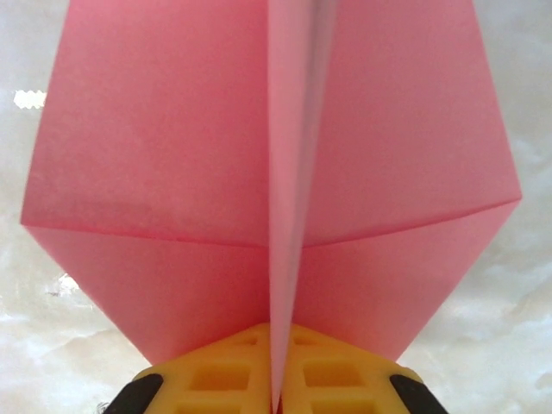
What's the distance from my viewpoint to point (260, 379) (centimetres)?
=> It's 6.2 centimetres away.
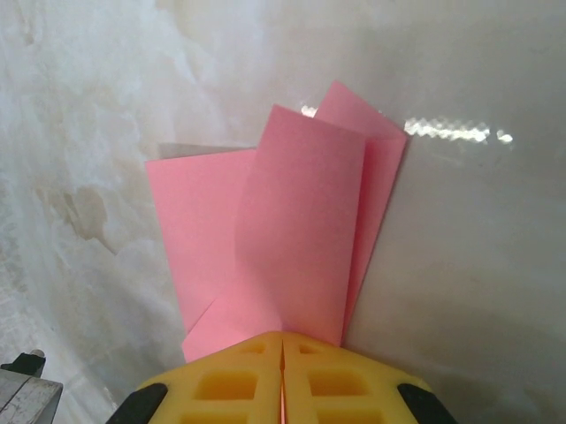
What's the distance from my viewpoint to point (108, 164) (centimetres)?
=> It's 12.8 centimetres away.
